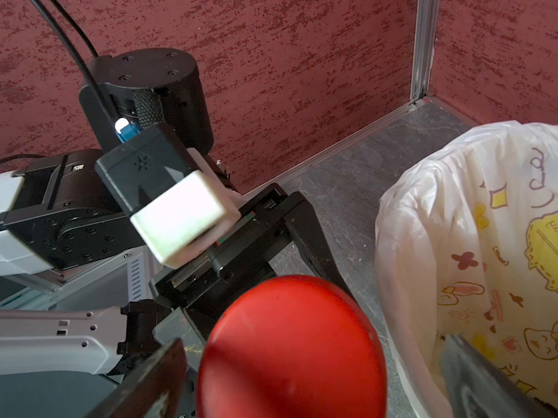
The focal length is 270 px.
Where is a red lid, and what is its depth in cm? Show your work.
Pixel: (292, 369)
Edge pixels: (201, 362), (384, 362)
Span in pixels = 384 - 201 = 183 px
Physical span ~ 6.2 cm
Distance from the camera = focal length * physical span / span in pixels = 270 * 6.2 / 183 = 9.1 cm
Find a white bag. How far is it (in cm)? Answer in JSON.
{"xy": [539, 253], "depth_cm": 26.9}
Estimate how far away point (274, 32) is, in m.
0.518
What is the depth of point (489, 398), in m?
0.071
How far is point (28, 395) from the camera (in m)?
0.493
